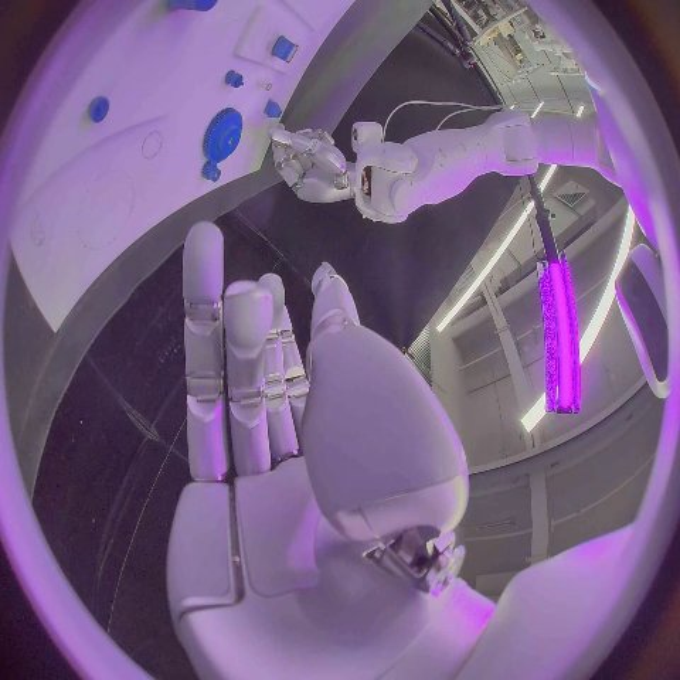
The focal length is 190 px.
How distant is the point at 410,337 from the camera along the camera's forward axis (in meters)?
1.446

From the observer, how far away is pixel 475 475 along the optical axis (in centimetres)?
136.0

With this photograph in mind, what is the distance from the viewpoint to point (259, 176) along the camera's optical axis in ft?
1.139

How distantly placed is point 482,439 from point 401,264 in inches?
89.58

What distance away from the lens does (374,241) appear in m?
1.057

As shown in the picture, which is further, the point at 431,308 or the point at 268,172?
the point at 431,308

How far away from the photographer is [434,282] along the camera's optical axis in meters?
1.201

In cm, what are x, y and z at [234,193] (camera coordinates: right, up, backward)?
(-19.2, 22.7, -29.9)

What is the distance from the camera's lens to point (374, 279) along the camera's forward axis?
3.891 ft

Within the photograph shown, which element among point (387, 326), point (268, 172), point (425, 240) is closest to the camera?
point (268, 172)

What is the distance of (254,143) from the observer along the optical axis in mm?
242

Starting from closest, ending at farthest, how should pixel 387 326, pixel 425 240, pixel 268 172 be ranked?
1. pixel 268 172
2. pixel 425 240
3. pixel 387 326

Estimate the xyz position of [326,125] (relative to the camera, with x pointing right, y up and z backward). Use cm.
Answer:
(-2.2, 53.1, -44.8)

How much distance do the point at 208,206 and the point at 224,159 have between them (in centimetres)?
7.4

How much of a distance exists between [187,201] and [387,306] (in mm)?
1240

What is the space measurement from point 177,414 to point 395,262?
50.01 inches

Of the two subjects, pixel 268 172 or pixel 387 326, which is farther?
pixel 387 326

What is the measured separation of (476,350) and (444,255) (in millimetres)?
2098

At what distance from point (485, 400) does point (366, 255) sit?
2.530 m

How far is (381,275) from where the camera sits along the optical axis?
3.848 feet

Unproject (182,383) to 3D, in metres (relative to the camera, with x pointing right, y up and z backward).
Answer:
(-0.546, -0.126, -0.553)

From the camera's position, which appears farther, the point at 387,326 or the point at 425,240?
the point at 387,326

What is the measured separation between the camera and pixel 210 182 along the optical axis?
8.29 inches
